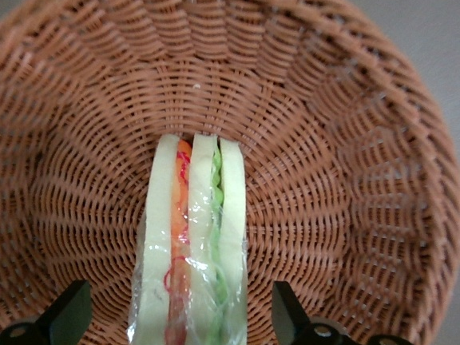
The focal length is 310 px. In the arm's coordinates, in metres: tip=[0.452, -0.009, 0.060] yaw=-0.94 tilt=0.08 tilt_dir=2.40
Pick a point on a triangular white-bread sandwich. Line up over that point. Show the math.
Triangular white-bread sandwich: pixel (192, 263)
Going straight down, the gripper lands at: (183, 286)
Offset right in the picture: about 0.008 m
Offset up in the picture: about 0.023 m
Picture right, in the arm's axes = (cos(yaw), sin(yaw)) = (cos(-0.94), sin(-0.94)) = (0.590, -0.808)
Picture up, in the arm's axes = (-sin(yaw), cos(yaw)) = (0.808, 0.590)
Move = offset right * picture right + offset up * picture up = 0.008 * (0.590, -0.808) + 0.023 * (0.808, 0.590) = (0.023, 0.007) m
Target = tip + move = (0.452, -0.009) + (0.023, 0.007) = (0.475, -0.002) m
Distance to move = sqrt(0.023^2 + 0.007^2) = 0.024 m
Lined up before the move (within 0.02 m)? 0.024 >= 0.02, so no
